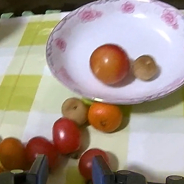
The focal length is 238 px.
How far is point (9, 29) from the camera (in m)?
0.382
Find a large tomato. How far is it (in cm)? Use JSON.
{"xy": [109, 64], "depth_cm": 23.7}
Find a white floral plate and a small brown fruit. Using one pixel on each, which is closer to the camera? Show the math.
White floral plate: at (171, 37), depth ≈ 27.7 cm
Small brown fruit: at (144, 66), depth ≈ 24.1 cm
Compare the depths: 24.1 < 27.7
Answer: small brown fruit
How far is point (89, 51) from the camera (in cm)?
30.1
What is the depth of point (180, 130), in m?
0.220
